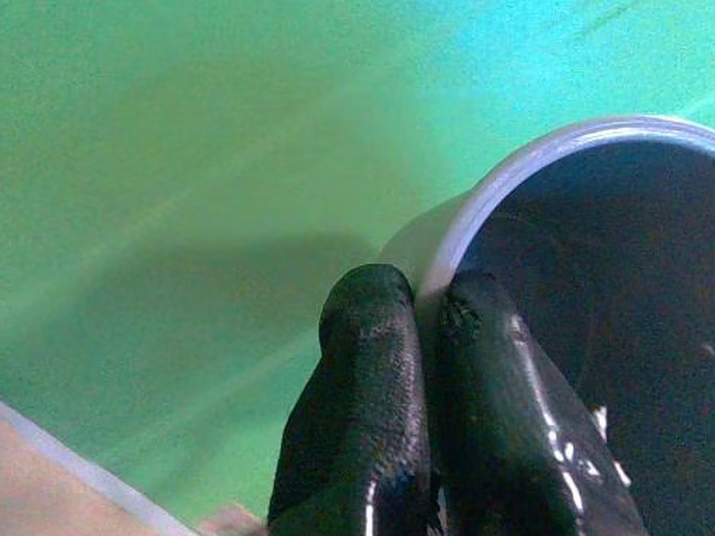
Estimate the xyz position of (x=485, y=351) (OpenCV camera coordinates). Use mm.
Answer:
(15, 10, 69)

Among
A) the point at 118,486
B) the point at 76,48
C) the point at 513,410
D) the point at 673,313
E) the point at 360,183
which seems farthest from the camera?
the point at 118,486

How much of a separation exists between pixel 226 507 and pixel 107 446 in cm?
7.2

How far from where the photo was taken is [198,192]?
19.6cm

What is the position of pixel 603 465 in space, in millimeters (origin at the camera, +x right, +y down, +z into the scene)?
(26, 21, 61)

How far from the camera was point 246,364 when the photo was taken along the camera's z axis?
0.243m

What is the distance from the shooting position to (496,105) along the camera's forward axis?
0.636 feet

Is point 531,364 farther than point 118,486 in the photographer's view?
No

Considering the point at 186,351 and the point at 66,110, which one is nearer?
the point at 66,110

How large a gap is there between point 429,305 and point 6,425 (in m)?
0.225

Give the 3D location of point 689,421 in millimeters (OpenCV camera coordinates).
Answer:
(74, 34, 126)

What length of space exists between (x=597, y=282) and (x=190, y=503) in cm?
22.4

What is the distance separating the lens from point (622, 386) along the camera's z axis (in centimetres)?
15.3

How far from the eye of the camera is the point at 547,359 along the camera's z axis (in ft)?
0.231

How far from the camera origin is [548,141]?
8.6 centimetres

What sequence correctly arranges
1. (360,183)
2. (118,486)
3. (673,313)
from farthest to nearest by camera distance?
(118,486) > (360,183) > (673,313)

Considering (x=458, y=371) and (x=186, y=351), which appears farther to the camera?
(x=186, y=351)

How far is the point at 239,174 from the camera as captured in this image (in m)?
0.194

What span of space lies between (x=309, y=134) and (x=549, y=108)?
0.085 meters

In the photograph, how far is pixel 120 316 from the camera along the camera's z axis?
218 millimetres

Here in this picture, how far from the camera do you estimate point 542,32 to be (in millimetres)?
182

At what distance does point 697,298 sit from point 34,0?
18.5cm
